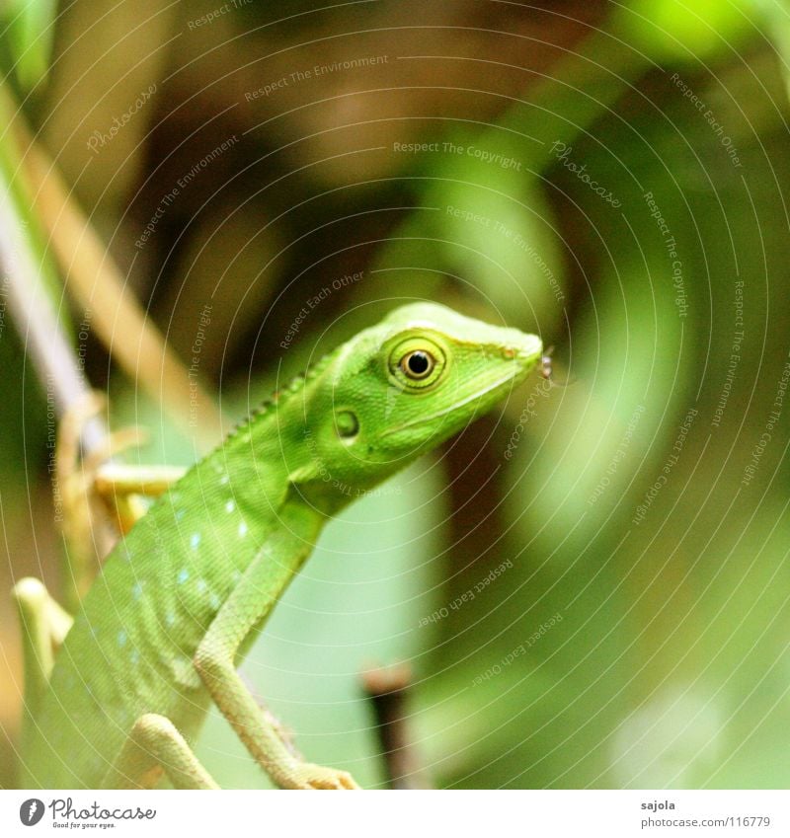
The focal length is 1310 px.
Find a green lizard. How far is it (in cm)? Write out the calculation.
Pixel: (240, 556)
Edge pixels: (31, 785), (461, 319)
Size in the image = sqrt((461 - 31)**2 + (785 - 319)**2) = 634 px
Actual size ~ 7.9 cm
Depth = focal length * actual size / size in the image = 1310 * 7.9 / 634 = 16.3 cm
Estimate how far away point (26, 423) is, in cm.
18.4
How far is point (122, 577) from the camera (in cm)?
16.3
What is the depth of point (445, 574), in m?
0.190
